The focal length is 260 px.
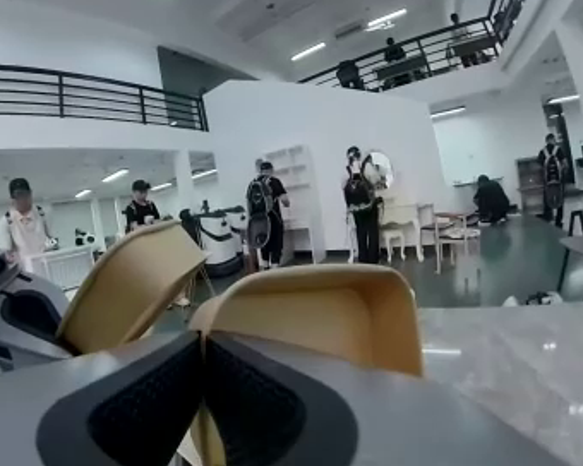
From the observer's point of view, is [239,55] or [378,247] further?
[239,55]

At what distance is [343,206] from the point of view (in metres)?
4.380

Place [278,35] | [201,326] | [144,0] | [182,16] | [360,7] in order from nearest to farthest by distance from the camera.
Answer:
[201,326] → [144,0] → [182,16] → [360,7] → [278,35]

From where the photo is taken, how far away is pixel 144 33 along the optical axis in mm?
3440

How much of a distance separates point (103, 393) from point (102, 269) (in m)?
0.122

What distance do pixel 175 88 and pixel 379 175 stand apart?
424.7cm

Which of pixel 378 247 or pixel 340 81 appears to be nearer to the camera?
pixel 378 247

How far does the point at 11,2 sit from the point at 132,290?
5175mm

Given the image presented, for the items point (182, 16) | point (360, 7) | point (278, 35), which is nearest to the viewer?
point (182, 16)

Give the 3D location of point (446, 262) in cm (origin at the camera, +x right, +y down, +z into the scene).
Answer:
(209.7, 42.6, 345.5)

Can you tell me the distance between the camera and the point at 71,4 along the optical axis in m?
2.086

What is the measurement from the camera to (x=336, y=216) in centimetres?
444.2

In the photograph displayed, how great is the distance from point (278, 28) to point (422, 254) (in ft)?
19.171

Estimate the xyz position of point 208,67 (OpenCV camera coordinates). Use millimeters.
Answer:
(-1807, -4001, 5183)

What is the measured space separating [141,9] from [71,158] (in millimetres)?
3293

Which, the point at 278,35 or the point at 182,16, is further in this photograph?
the point at 278,35

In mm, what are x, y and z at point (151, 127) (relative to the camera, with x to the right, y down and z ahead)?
(-2383, -1859, 3784)

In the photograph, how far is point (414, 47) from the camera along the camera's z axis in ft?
15.592

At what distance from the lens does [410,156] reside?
3899 mm

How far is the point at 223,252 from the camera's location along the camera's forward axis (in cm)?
416.3

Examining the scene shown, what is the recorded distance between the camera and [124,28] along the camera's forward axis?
3.099 meters

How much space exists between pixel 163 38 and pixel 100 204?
3.903m

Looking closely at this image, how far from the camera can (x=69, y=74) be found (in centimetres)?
239.2
